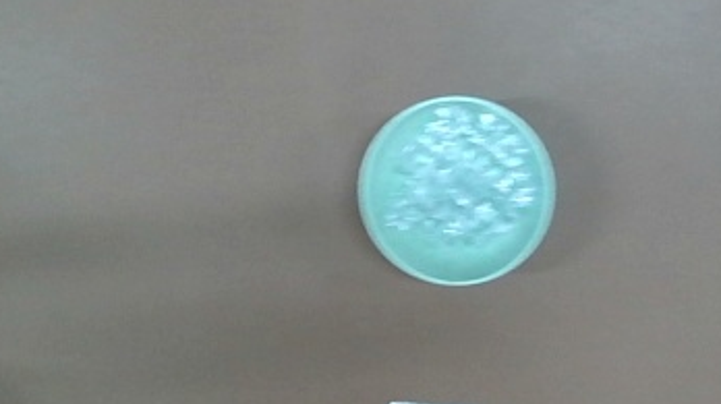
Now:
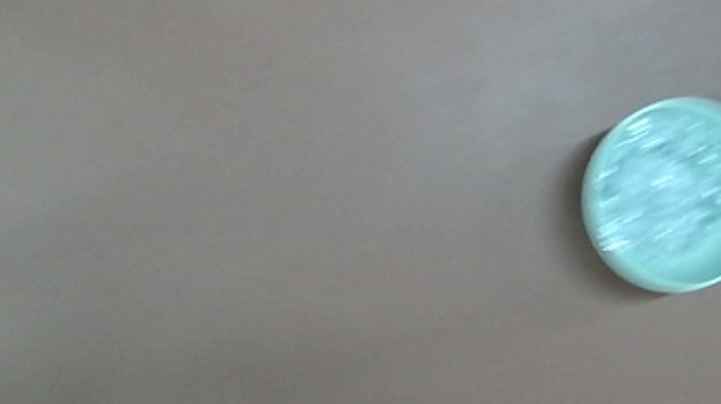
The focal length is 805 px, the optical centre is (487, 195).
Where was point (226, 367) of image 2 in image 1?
[21, 236]
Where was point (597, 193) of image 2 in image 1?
[373, 169]
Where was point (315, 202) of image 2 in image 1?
[127, 107]
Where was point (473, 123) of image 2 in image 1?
[288, 69]
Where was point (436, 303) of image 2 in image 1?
[218, 230]
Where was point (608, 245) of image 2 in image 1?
[374, 221]
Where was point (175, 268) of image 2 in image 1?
out of view
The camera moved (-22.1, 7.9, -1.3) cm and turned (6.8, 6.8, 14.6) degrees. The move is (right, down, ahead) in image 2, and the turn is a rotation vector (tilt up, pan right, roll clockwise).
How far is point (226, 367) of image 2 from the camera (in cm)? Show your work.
Same point in image 1: (21, 236)
Lens distortion: small
Corrected for the turn = (21, 236) rotated by (-6.8, -6.8, -14.6) degrees = (-87, 482)
Shift in x = -87 − 226 = -313 px
Pixels from centre = -87 − 487 = -574 px
Depth = (focal length × move right − pixels from centre × move ahead) / shift = (805 × (-22.1) − (-574) × (-1.3)) / (-313) = (-17790.5 − 746.2) / (-313) = -18536.7 / (-313) = 59.2 cm
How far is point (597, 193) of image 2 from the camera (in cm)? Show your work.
Same point in image 1: (373, 169)
Lens distortion: small
Corrected for the turn = (373, 169) rotated by (-6.8, -6.8, -14.6) degrees = (283, 307)
Shift in x = 283 − 597 = -314 px
Pixels from centre = 283 − 487 = -204 px
Depth = (focal length × move right − pixels from centre × move ahead) / shift = (805 × (-22.1) − (-204) × (-1.3)) / (-314) = (-17790.5 − 265.2) / (-314) = -18055.7 / (-314) = 57.5 cm
